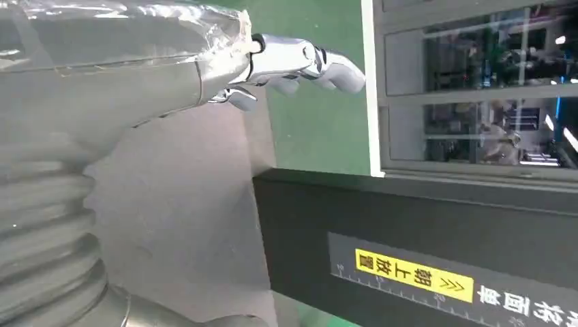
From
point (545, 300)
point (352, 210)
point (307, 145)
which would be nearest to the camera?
point (545, 300)

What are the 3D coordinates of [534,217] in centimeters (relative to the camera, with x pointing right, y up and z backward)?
(14.9, -3.3, -17.9)

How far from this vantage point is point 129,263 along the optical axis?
0.723ft

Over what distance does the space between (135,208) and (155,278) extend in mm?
63

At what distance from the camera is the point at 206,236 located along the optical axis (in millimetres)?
279

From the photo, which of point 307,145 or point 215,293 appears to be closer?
point 215,293

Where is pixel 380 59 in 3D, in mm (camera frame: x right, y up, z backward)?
(689, 840, -2325)

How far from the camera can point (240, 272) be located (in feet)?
1.044

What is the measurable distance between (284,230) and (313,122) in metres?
0.203

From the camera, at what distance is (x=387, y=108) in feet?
7.934

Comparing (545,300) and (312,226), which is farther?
(312,226)

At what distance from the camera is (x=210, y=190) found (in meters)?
0.280

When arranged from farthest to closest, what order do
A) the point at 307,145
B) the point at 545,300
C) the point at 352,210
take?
1. the point at 307,145
2. the point at 352,210
3. the point at 545,300

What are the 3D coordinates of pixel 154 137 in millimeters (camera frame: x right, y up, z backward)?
(-111, 21, -231)

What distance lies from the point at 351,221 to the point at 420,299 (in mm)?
85

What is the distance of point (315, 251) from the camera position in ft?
0.977

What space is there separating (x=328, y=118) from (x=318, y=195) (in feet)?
0.830

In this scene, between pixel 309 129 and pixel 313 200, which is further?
pixel 309 129

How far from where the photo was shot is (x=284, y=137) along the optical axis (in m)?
0.391

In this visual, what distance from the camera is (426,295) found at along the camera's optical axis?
9.34 inches

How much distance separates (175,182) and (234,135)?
3.18 inches

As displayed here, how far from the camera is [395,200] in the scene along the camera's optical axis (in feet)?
0.758
